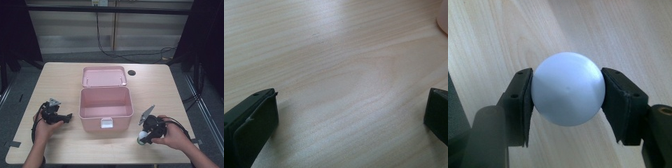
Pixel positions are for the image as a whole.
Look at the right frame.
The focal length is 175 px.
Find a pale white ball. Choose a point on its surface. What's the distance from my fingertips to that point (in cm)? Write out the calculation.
Where the fingertips would meet: at (565, 81), depth ≈ 11.2 cm
Pale white ball: at (568, 90), depth ≈ 8.7 cm
Forward = object depth - fingertip depth = 8.7 - 11.2 = -2.5 cm
Right of the fingertips ≈ -0.1 cm
Down from the fingertips ≈ 0.3 cm
Total distance = √(forward² + right² + down²) = √((-2.5)² + (-0.1)² + 0.3²) = 2.5 cm
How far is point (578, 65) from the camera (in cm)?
9.0
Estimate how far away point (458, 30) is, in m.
0.157
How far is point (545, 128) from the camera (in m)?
0.154
